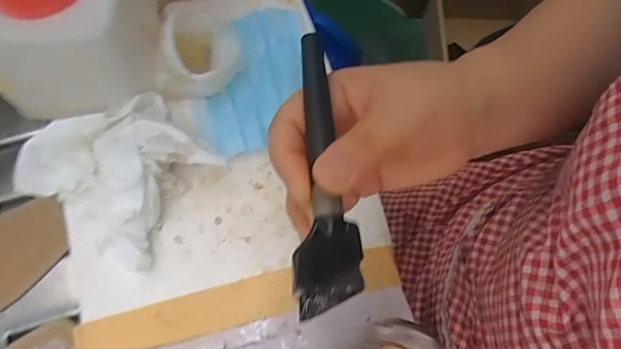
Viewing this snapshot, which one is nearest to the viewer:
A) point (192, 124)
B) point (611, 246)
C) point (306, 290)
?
point (306, 290)

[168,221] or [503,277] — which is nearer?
[503,277]

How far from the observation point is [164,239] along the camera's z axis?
0.378 metres

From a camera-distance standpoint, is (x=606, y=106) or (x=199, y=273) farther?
(x=199, y=273)

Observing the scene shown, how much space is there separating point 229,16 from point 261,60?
59 mm

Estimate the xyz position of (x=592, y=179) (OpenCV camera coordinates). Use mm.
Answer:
(145, 2, 234)

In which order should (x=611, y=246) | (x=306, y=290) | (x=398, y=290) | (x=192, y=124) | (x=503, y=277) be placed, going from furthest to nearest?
(x=192, y=124), (x=398, y=290), (x=503, y=277), (x=611, y=246), (x=306, y=290)

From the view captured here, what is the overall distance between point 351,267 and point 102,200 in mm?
247

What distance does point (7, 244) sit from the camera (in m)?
0.425

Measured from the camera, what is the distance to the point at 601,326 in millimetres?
224

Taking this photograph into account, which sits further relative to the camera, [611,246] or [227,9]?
[227,9]

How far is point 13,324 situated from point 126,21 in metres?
0.294

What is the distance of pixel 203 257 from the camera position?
374 millimetres

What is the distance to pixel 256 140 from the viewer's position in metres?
0.405

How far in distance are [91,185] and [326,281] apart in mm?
258

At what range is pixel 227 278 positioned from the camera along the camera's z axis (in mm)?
368

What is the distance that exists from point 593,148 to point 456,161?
0.231 feet

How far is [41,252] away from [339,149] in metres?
0.360

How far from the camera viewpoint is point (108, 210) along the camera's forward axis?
14.22 inches

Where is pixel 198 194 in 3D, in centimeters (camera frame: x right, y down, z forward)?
(-9.5, 1.7, 39.7)

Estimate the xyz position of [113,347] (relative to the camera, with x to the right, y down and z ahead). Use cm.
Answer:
(-14.6, 12.8, 34.4)

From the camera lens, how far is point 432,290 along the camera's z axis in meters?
0.452

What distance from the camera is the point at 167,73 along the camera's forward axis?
15.98 inches
